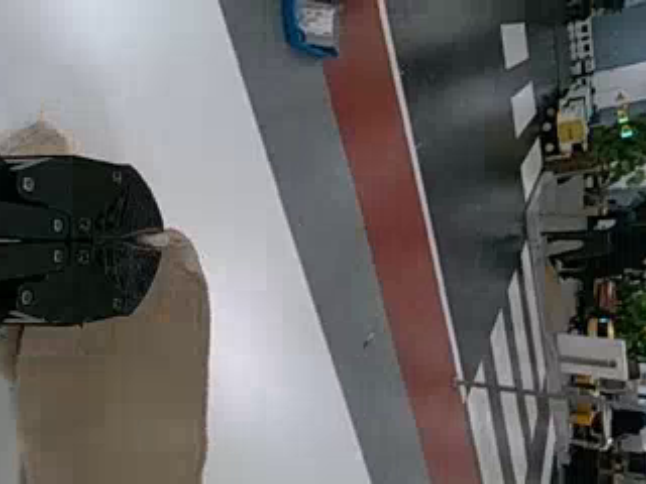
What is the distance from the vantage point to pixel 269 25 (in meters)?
1.80

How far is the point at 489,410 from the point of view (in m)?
4.21

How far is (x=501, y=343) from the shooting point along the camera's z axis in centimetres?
468.1

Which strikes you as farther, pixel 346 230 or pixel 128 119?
pixel 346 230

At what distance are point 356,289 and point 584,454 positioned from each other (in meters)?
7.66

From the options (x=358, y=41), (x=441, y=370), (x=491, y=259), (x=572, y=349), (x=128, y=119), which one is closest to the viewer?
(x=128, y=119)

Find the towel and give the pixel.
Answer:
(116, 402)

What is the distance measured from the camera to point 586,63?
1241.6 cm

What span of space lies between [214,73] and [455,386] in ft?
11.34

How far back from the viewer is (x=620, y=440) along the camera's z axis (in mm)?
8364

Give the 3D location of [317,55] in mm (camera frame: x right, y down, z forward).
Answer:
(-24, -863, 2012)

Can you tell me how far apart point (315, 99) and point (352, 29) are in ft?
2.10

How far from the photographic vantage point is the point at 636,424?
865.3 cm

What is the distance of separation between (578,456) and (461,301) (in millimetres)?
6011

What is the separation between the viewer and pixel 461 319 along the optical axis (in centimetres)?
368.1

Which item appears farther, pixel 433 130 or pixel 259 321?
pixel 433 130

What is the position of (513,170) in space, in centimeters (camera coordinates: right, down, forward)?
(248.8, -93.8, 578.3)

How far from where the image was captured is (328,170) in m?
2.11
